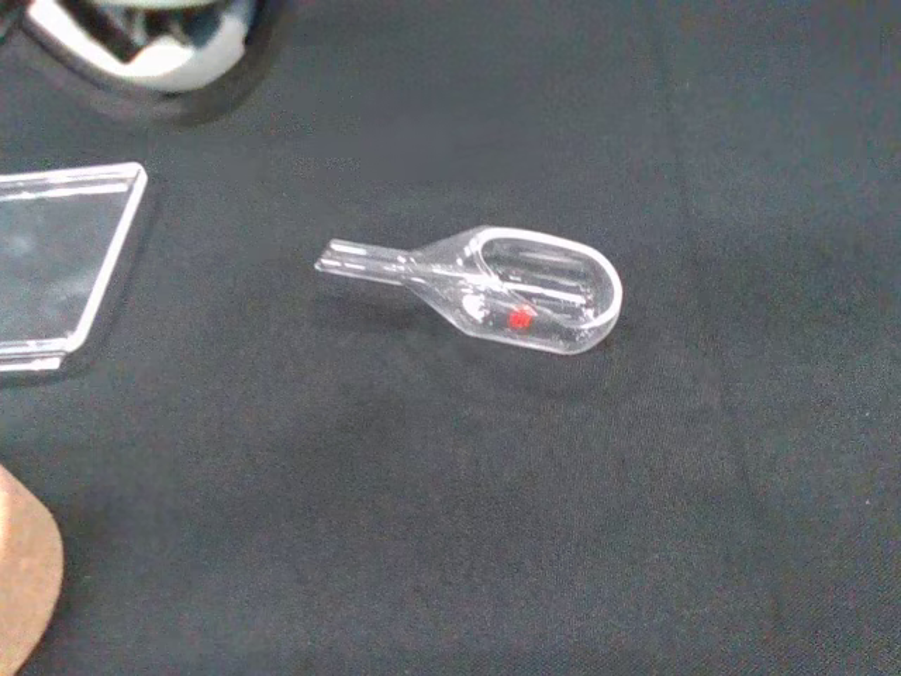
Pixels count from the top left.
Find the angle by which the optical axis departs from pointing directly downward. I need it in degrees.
about 40 degrees
